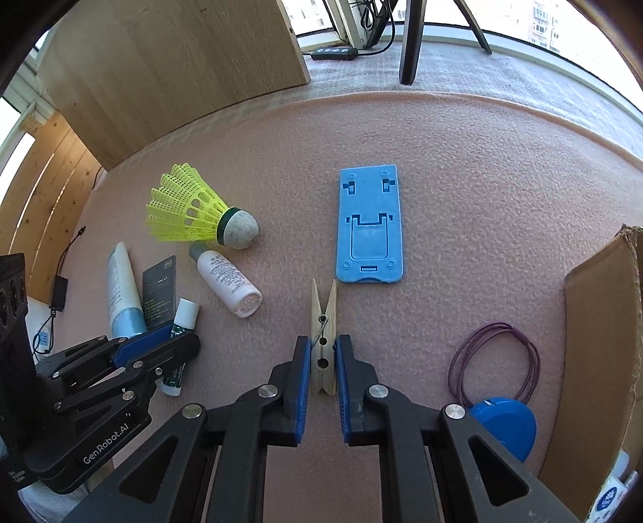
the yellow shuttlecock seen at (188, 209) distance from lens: 14.3 cm
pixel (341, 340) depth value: 11.4 cm
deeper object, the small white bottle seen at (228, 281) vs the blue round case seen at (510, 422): the small white bottle
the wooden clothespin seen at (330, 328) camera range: 12.6 cm
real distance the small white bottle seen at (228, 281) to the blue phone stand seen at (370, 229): 8.7 cm
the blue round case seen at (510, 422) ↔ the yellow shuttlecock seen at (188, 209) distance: 21.9 cm
